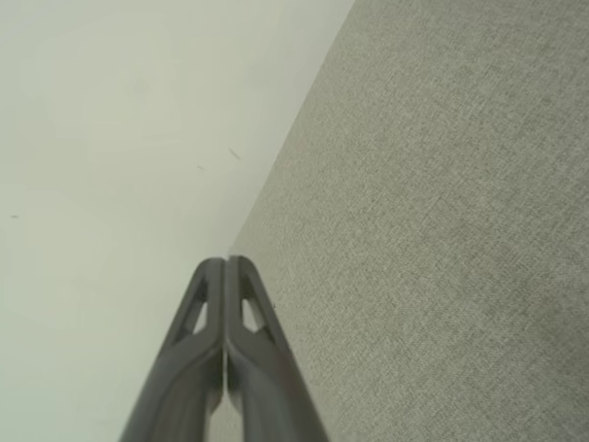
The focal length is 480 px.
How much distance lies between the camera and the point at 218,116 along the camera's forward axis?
56.5 cm

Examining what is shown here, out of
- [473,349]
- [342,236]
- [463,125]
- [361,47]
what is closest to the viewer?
[473,349]

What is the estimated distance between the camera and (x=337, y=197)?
34.5 centimetres

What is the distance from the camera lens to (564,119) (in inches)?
7.53

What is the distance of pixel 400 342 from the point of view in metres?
0.226

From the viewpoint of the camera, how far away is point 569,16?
0.684 ft

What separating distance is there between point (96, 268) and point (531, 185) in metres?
0.524

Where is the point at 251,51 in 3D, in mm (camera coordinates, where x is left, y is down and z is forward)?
(50, -190, 548)

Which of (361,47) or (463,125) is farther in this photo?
(361,47)

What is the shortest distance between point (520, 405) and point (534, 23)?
16.2 cm

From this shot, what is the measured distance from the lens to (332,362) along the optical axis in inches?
10.76

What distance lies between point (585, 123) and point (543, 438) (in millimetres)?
110

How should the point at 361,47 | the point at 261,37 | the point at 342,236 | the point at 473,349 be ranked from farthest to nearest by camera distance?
the point at 261,37, the point at 361,47, the point at 342,236, the point at 473,349

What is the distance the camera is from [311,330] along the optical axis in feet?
1.017

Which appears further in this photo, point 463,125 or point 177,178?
point 177,178

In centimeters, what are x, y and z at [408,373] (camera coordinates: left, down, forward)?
(-5.0, 6.8, 21.4)

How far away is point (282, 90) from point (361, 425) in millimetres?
440

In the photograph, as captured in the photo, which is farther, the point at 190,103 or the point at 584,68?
the point at 190,103

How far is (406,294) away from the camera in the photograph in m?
0.235

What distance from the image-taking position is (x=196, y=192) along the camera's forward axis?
59.6 centimetres

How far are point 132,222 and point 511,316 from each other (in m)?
0.489

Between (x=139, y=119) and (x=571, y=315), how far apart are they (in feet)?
1.568

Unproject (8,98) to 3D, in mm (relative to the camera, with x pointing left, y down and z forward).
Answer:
(295, -127, 471)
